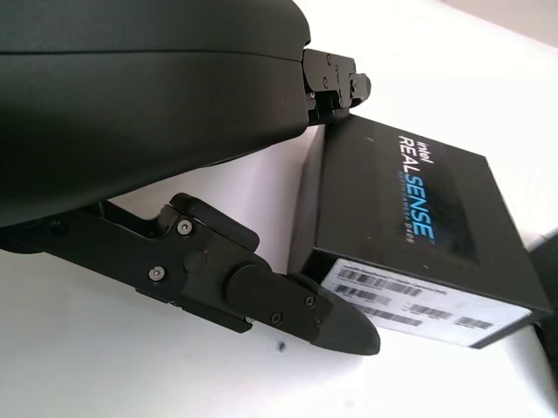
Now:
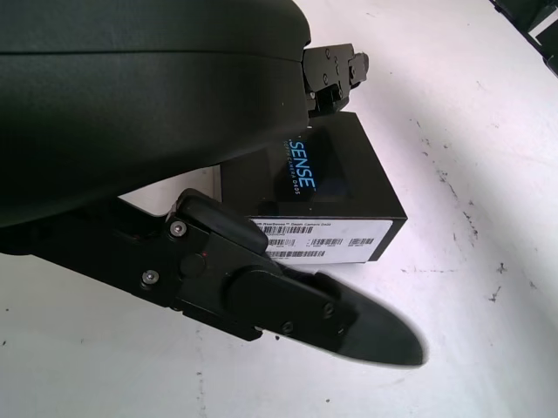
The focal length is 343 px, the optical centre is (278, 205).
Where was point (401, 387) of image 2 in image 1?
out of view
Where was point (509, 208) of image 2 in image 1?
out of view
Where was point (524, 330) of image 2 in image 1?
out of view
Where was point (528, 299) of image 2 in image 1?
out of view
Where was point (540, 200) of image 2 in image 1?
out of view
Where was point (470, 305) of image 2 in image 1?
out of view
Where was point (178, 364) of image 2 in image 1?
out of view
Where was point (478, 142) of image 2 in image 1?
out of view
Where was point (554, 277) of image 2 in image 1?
out of view
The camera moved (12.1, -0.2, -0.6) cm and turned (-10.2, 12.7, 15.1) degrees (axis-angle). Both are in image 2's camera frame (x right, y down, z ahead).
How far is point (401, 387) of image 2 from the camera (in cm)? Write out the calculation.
In image 1: out of view, so can't triangulate
Depth ≈ 15.4 cm
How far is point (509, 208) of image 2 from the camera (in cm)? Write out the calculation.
In image 1: out of view, so can't triangulate
Depth ≈ 23.4 cm
